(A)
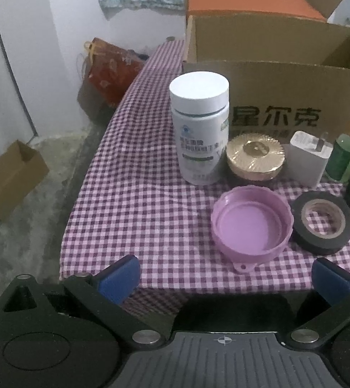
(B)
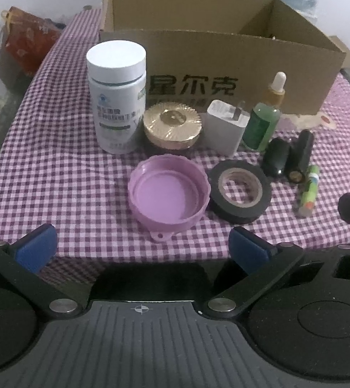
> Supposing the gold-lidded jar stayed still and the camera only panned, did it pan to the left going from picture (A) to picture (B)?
No.
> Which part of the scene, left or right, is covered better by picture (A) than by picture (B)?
Left.
